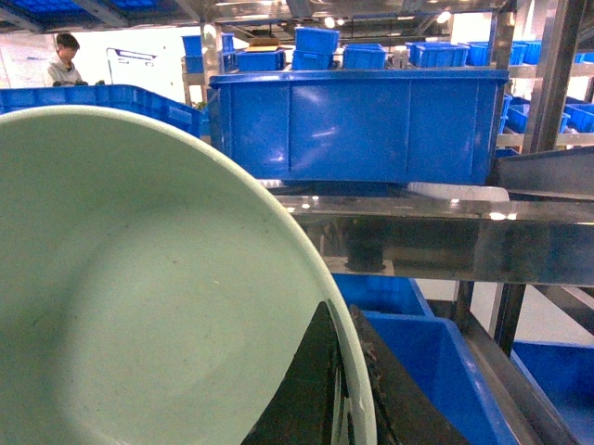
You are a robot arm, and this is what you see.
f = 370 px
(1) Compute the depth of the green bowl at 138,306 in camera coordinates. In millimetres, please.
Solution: Looks like 115 mm.
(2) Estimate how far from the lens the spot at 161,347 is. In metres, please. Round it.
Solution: It's roughly 0.11 m from the lens.
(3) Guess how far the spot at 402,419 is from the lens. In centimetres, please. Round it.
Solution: Somewhere near 6 cm.
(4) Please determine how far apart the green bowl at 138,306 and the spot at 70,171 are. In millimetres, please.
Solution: It comes to 45 mm.
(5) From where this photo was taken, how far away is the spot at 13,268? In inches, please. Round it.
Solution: Looks like 4 in.
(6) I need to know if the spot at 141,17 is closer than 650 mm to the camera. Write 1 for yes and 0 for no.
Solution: 0
